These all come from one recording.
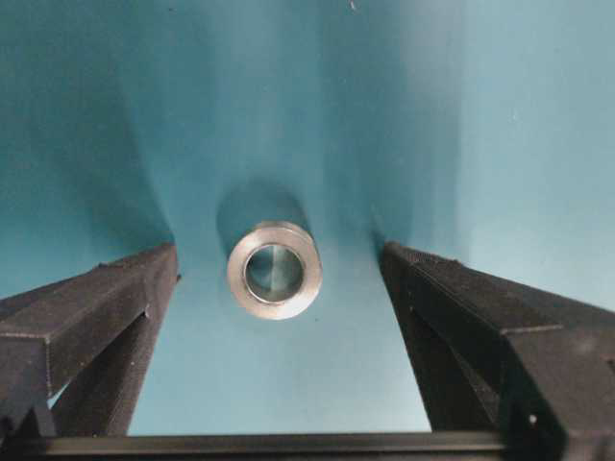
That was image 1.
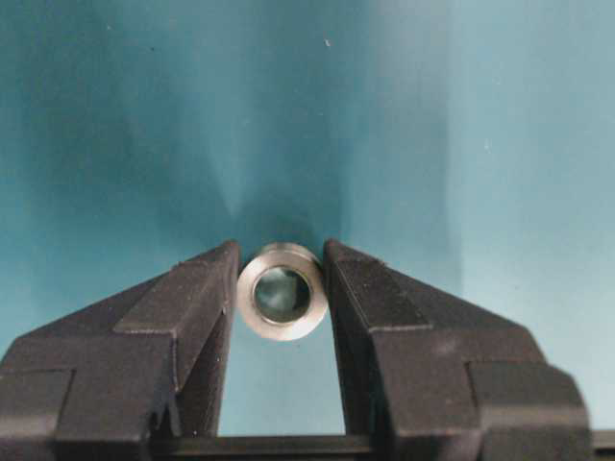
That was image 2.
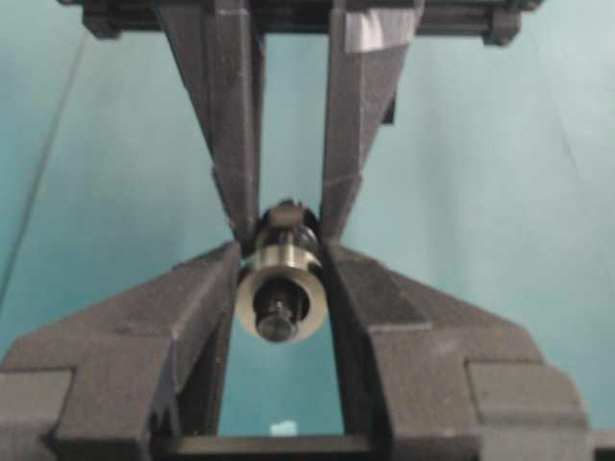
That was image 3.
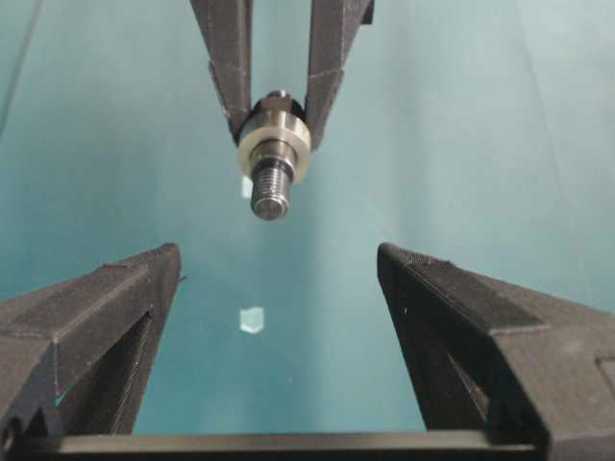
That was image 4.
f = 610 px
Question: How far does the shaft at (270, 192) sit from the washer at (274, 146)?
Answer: 1.6 centimeters.

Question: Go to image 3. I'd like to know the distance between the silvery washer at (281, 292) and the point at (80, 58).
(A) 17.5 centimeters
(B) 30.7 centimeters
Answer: (B)

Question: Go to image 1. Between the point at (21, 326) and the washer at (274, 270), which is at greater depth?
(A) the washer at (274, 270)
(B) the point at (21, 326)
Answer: (A)

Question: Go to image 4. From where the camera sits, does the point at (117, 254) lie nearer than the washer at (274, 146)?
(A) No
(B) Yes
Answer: (A)

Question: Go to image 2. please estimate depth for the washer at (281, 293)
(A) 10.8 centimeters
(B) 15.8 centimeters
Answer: (B)

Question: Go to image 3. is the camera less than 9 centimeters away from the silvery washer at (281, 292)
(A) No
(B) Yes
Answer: (A)

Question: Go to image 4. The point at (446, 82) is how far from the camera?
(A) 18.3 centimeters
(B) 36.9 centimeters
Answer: (B)

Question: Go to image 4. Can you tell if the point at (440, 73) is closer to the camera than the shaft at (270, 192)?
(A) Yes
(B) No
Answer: (B)

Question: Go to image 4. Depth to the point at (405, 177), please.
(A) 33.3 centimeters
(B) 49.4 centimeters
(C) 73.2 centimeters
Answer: (A)

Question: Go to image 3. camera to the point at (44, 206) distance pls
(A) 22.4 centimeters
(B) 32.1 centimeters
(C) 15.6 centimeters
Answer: (B)

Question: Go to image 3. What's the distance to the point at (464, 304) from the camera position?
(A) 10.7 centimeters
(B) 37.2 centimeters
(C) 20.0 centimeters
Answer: (A)

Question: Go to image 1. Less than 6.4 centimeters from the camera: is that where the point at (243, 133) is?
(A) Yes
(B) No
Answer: (B)

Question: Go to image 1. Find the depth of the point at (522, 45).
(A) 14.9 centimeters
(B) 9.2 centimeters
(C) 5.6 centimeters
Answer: (A)

